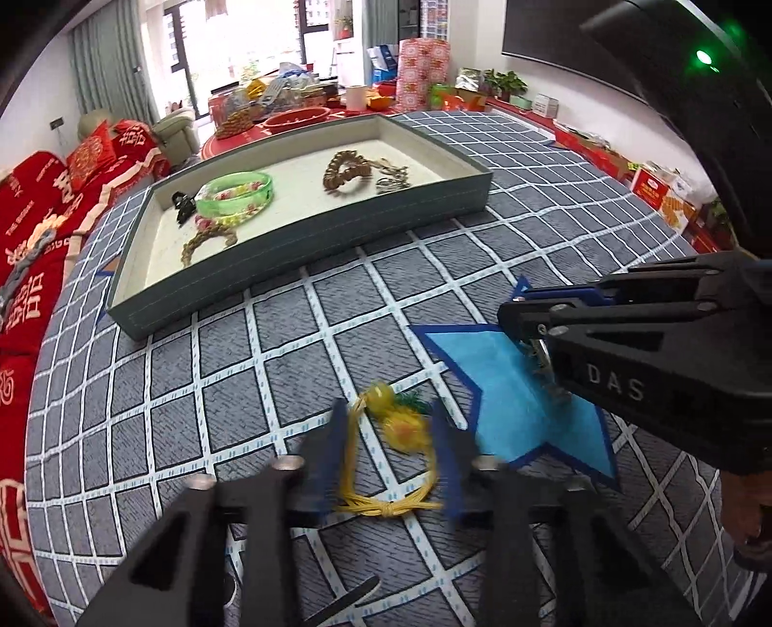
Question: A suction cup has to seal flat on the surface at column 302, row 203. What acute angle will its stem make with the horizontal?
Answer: 89°

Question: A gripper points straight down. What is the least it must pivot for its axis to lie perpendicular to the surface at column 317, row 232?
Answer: 86°

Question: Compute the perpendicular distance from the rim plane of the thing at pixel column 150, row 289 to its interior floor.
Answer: 3.0 centimetres

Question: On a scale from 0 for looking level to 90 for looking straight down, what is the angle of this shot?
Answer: 52°

